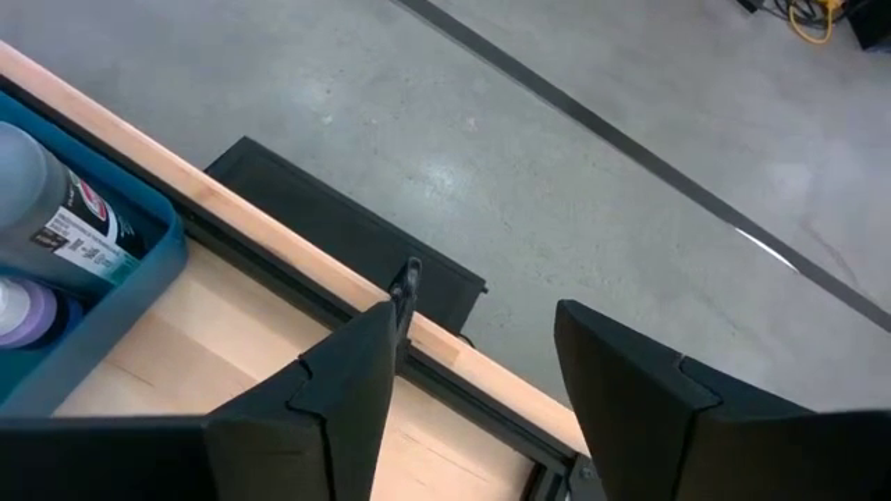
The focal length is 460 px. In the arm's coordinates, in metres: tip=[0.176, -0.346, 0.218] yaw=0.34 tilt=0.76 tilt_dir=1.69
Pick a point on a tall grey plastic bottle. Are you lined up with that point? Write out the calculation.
Tall grey plastic bottle: at (70, 242)
Where the gripper would land if it went straight down: (391, 389)
Gap right in the picture: about -0.157 m
Gap up in the picture: about 0.051 m
Picture right, in the arm's axes = (cos(yaw), sin(yaw)) = (cos(0.34), sin(0.34)) = (0.943, 0.333)
Picture up, in the arm's axes = (-sin(yaw), cos(yaw)) = (-0.333, 0.943)
Move = gap right * picture right + gap up * picture up = -0.157 * (0.943, 0.333) + 0.051 * (-0.333, 0.943) = (-0.165, -0.004) m
Target = tip + move = (0.176, -0.346) + (-0.165, -0.004) = (0.011, -0.350) m
Length of the move = sqrt((-0.165)^2 + (-0.004)^2) = 0.165 m
Lined up (within 0.02 m)? 0.165 >= 0.02, so no
